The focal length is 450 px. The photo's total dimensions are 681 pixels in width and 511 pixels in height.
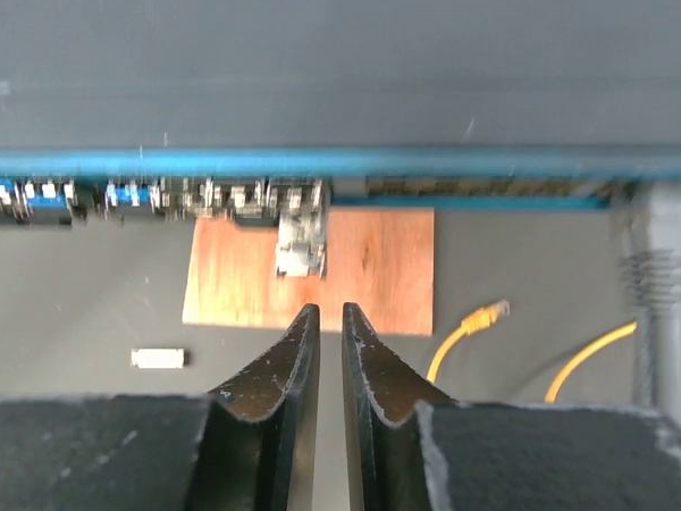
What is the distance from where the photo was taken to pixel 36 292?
17.35 inches

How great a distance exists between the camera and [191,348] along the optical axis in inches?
15.97

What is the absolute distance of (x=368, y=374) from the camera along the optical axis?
0.286 feet

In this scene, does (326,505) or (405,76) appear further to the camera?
(326,505)

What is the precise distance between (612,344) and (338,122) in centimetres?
35.3

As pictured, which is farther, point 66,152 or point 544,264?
point 544,264

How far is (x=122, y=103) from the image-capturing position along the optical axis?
0.110 m

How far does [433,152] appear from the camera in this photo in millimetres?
101

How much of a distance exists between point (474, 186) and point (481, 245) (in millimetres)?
281

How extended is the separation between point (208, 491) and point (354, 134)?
0.084 meters

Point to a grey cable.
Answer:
(658, 273)

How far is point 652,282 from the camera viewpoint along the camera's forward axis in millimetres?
107

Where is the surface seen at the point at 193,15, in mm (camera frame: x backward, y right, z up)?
(-112, -38, 61)

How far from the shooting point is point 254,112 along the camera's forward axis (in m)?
0.106

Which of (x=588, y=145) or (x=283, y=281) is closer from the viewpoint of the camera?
(x=588, y=145)

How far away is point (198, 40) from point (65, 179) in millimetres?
51

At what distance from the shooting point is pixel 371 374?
3.44 inches

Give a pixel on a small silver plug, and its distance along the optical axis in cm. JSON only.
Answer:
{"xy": [300, 242], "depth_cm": 12.4}

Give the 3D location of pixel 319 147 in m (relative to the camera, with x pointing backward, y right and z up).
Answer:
(-0.104, -0.005, 0.025)
